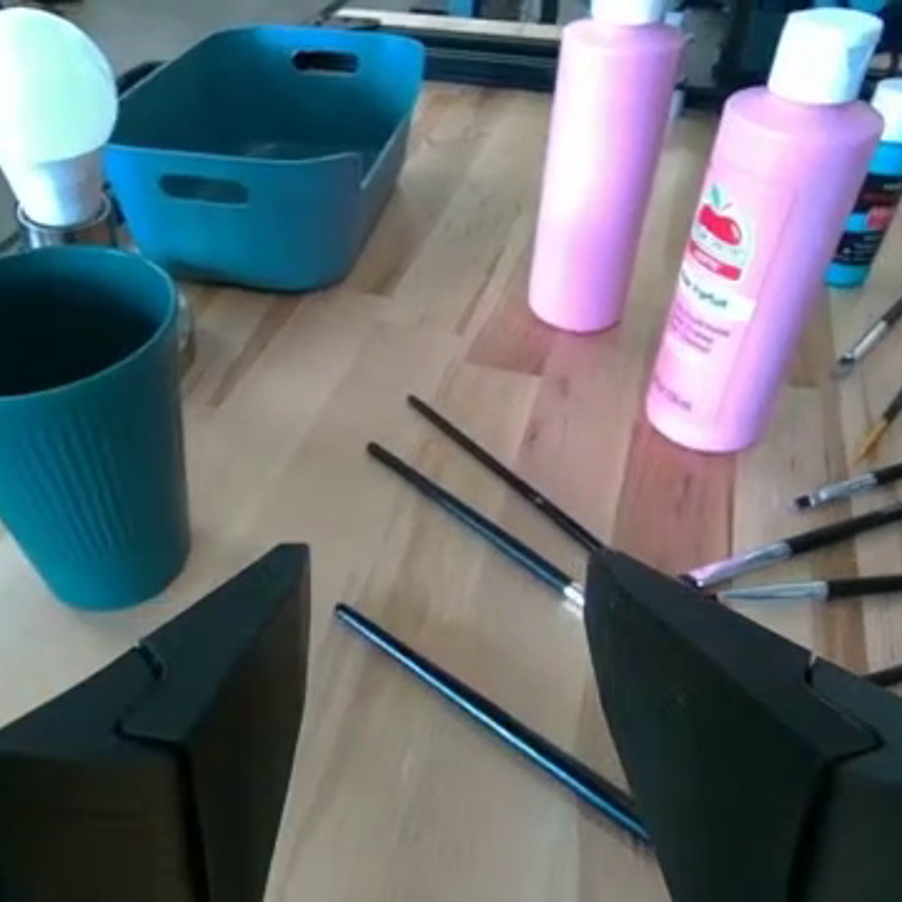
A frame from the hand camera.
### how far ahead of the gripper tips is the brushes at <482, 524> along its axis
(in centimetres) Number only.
18.4

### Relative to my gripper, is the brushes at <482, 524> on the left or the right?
right

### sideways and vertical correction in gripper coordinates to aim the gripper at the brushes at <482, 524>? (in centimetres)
right 2.8, down 7.4

